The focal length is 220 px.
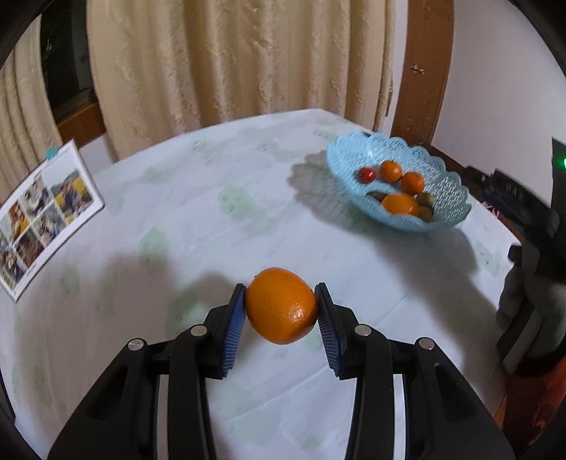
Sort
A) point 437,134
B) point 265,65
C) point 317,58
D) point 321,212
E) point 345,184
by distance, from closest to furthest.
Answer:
point 345,184
point 321,212
point 265,65
point 317,58
point 437,134

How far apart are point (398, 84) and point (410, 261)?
147.3 cm

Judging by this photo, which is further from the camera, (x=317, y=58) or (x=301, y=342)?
(x=317, y=58)

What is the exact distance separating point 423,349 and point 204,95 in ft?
2.417

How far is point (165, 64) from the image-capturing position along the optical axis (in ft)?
1.198

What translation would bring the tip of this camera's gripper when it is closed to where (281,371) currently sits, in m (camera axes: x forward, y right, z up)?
(0.020, 0.001, -0.076)

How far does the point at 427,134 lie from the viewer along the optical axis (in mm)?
1714

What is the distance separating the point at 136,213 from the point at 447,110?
2.630 metres

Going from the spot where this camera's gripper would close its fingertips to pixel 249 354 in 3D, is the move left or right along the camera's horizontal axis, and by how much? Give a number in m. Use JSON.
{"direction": "left", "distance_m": 0.025}

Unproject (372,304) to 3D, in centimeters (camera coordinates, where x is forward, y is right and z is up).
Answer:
(18.6, 8.7, -6.7)

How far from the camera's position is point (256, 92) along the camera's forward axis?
0.601m

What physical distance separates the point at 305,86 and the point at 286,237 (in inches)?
29.16

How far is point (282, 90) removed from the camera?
28.17 inches

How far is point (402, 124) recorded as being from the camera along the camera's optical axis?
135.8cm

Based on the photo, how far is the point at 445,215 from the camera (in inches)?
9.19

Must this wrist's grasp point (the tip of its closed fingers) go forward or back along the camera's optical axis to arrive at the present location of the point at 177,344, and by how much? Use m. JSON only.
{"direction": "back", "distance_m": 0.065}

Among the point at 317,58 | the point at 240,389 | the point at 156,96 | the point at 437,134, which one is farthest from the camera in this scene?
the point at 437,134

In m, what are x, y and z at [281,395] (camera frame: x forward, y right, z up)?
(0.137, 0.000, -0.126)

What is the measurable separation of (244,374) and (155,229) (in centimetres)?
21.0

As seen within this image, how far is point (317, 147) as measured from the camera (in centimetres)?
39.0

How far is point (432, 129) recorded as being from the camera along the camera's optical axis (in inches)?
67.39

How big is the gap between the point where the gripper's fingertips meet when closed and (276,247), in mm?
106

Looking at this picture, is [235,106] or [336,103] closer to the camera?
[235,106]

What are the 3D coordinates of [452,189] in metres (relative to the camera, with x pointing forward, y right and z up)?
(0.247, 0.259, 0.067)

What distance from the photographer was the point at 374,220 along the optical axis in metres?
0.259

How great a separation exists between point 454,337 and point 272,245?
0.226 meters

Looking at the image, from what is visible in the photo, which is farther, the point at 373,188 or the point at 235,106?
the point at 235,106
